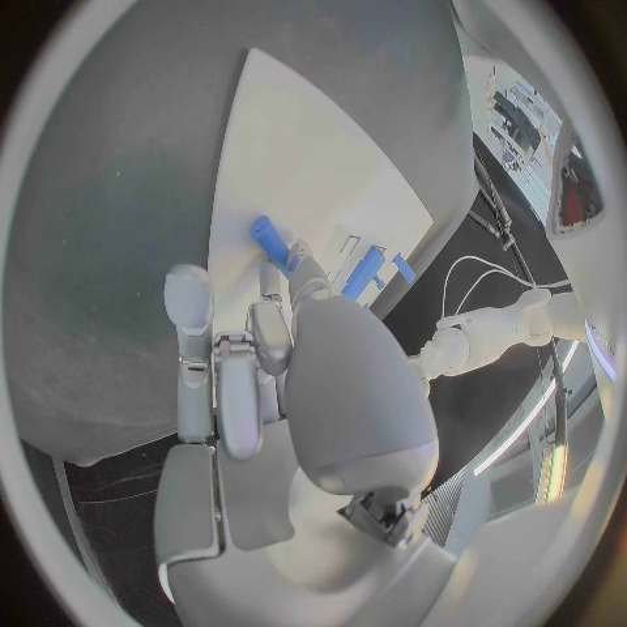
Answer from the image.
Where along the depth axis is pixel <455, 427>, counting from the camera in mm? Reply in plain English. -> The distance from the camera to pixel <455, 427> is 633 millimeters.
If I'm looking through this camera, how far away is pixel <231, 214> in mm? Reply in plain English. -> The depth at pixel <231, 214> is 92 millimeters.
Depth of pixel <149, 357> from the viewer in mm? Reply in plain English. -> Seen from the camera, pixel <149, 357> lies at a depth of 125 millimeters.
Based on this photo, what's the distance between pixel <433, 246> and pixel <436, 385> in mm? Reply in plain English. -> The real-world distance between pixel <433, 246> and pixel <436, 385> is approximately 595 millimeters.
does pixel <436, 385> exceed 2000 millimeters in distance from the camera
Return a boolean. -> False
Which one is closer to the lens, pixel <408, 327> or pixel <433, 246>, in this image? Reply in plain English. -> For pixel <408, 327> versus pixel <433, 246>, closer to the camera is pixel <433, 246>.
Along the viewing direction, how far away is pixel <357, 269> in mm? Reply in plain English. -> The range from the camera to pixel <357, 269> is 192 millimeters.
